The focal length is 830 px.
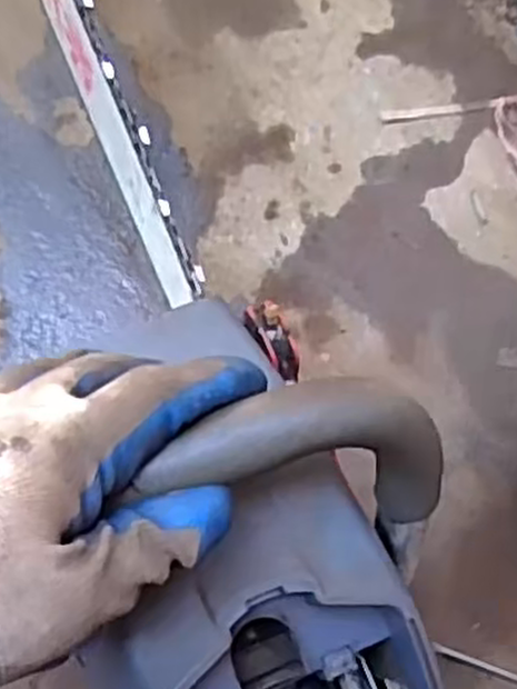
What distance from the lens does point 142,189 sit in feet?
1.408

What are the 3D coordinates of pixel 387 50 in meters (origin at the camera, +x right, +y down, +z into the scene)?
(0.079, -0.181, 0.579)

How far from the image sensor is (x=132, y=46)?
0.546 m

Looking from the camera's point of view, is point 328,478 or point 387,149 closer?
point 328,478

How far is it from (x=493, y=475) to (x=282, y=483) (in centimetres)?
24.8

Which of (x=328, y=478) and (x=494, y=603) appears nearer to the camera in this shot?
(x=328, y=478)

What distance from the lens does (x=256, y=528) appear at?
309 millimetres

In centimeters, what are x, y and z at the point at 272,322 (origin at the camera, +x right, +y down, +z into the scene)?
(0.6, -0.8, 37.8)

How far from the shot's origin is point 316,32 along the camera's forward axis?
573 mm

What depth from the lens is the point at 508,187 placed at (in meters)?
0.576

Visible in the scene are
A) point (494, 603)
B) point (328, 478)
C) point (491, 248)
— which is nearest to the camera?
point (328, 478)

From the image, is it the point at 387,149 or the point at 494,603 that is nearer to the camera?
the point at 494,603

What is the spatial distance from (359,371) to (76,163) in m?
0.216

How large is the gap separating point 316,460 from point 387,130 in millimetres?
305

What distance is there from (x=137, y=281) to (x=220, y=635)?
27.6cm

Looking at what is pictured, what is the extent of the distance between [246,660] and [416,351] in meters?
0.268

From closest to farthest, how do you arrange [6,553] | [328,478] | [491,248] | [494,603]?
[6,553] < [328,478] < [494,603] < [491,248]

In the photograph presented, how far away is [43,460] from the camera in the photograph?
0.212m

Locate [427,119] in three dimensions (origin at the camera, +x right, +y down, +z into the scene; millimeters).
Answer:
(105, -138, 573)

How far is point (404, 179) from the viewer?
564mm

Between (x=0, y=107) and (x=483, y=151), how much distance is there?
30.4 centimetres

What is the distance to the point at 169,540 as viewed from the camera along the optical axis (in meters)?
0.233

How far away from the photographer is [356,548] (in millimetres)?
317
